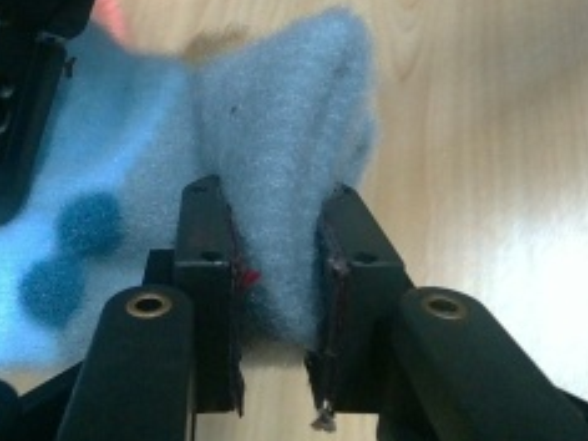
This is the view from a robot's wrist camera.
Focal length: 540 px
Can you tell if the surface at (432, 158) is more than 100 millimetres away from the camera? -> yes
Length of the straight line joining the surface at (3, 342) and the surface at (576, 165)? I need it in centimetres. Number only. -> 23.2
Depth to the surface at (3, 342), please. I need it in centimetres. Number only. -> 9.7
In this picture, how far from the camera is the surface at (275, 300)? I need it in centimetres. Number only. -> 8.2
